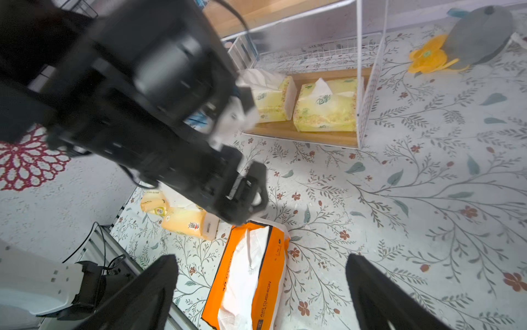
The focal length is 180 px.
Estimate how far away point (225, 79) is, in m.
0.131
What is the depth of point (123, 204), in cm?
69.3
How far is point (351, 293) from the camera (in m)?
0.097
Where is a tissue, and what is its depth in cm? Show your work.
Pixel: (326, 103)
Opposite edges: (295, 104), (355, 104)
Apparent span = 355 - 295 = 60 px
Physical span ≈ 11.7 cm
Depth = focal length · physical span / apparent span = 180 · 11.7 / 60 = 35.1 cm
